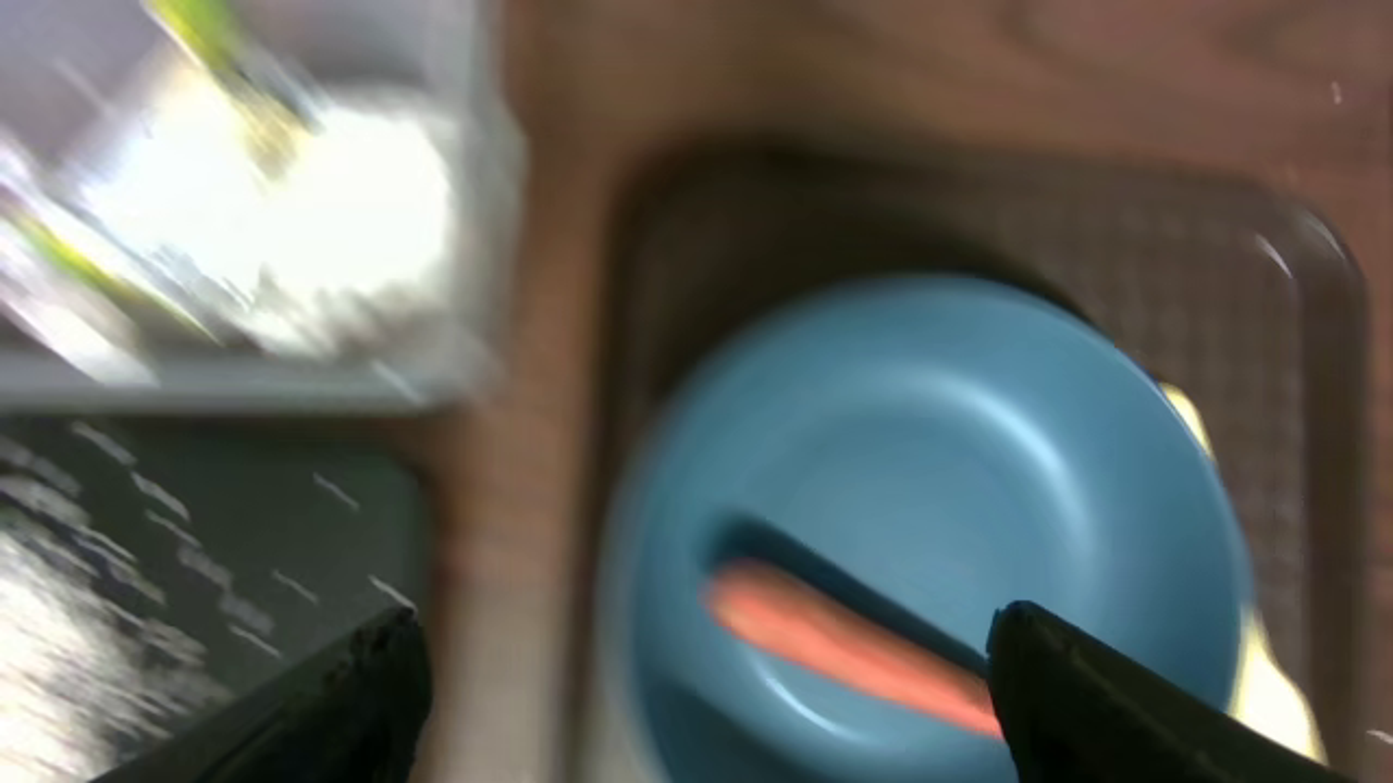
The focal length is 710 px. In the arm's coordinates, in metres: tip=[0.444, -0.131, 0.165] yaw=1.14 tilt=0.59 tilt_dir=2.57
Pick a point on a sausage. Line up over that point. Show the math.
Sausage: at (839, 638)
Where the gripper would land: (657, 549)
Error right in the picture ≈ 0.065 m
Error up in the picture ≈ -0.032 m
Picture right, in the arm's axes = (cos(yaw), sin(yaw)) = (cos(1.14), sin(1.14)) = (0.418, 0.909)
Picture up, in the arm's axes = (-sin(yaw), cos(yaw)) = (-0.909, 0.418)
Move = error right · picture right + error up · picture up = 0.065 · (0.418, 0.909) + (-0.032) · (-0.909, 0.418) = (0.056, 0.046) m
Target = tip + move = (0.444, -0.131) + (0.056, 0.046) = (0.500, -0.085) m
Length of the move = √(0.056² + 0.046²) = 0.072 m
Lined up to begin with (within 0.02 m)? 0.072 ≥ 0.02, so no
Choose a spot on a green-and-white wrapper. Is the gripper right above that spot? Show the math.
Green-and-white wrapper: at (229, 55)
Where the gripper would land: (657, 549)
Error right in the picture ≈ -0.126 m
Error up in the picture ≈ 0.141 m
Picture right, in the arm's axes = (cos(yaw), sin(yaw)) = (cos(1.14), sin(1.14)) = (0.418, 0.909)
Picture up, in the arm's axes = (-sin(yaw), cos(yaw)) = (-0.909, 0.418)
Move = error right · picture right + error up · picture up = -0.126 · (0.418, 0.909) + 0.141 · (-0.909, 0.418) = (-0.181, -0.056) m
Target = tip + move = (0.444, -0.131) + (-0.181, -0.056) = (0.263, -0.187) m
Length of the move = √((-0.181)² + (-0.056)²) = 0.189 m
Lined up (within 0.02 m)? 0.189 ≥ 0.02, so no
